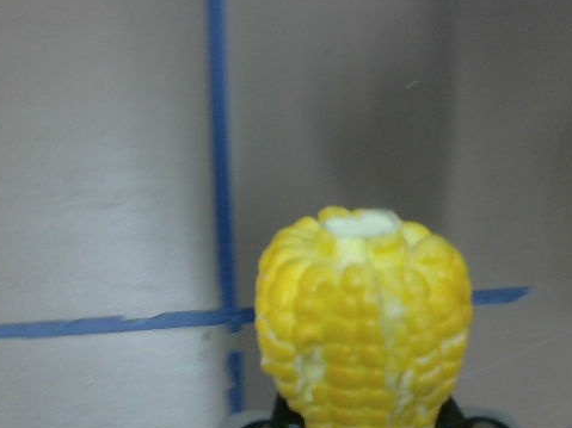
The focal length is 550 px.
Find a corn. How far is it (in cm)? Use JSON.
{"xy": [364, 311], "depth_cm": 10.8}
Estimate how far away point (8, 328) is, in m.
0.325
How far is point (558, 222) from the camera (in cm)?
33.9
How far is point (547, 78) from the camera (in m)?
0.323
